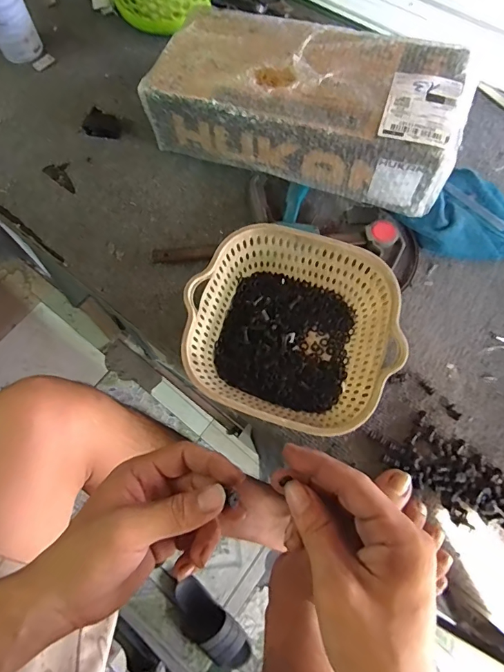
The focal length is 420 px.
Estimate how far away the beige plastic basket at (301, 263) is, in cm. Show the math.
Edges: (181, 337), (406, 339)
Physical size ≈ 24.6 cm
Size in pixels = √((406 − 181)² + (339 − 337)²) = 225 px
Depth = focal length × physical size ÷ size in pixels = 420 × 24.6 ÷ 225 = 45.9 cm
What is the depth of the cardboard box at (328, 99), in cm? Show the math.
Edges: (155, 61), (461, 144)
Physical size ≈ 40.9 cm
Size in pixels = √((461 − 155)² + (144 − 61)²) = 317 px
Depth = focal length × physical size ÷ size in pixels = 420 × 40.9 ÷ 317 = 54.2 cm
